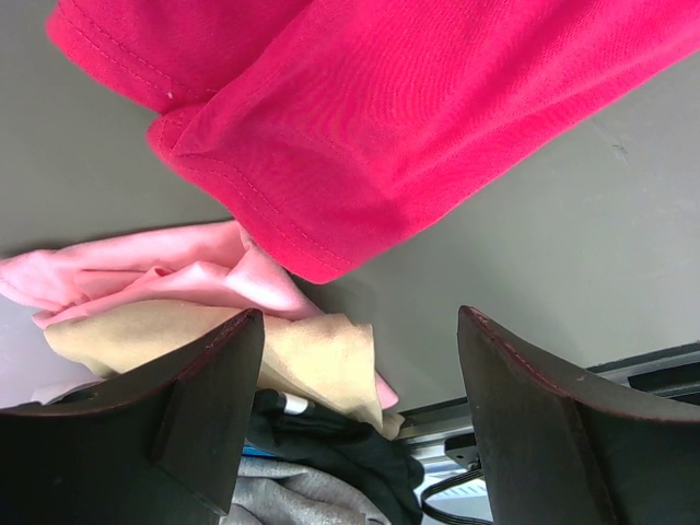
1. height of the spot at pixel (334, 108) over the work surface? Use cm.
1.9 centimetres.
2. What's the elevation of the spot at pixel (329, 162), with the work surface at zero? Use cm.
1.9 centimetres.
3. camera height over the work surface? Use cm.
15.4 centimetres.
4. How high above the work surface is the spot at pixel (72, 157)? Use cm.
0.0 centimetres.
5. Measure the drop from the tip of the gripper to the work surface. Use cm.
6.4 centimetres.
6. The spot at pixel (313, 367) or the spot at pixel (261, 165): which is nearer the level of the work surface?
The spot at pixel (261, 165).
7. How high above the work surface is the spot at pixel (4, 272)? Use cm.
1.6 centimetres.
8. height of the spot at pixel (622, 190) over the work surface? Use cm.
0.0 centimetres.
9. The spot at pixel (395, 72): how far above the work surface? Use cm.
1.8 centimetres.
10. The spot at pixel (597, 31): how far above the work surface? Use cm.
1.8 centimetres.
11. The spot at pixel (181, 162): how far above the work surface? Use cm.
2.7 centimetres.
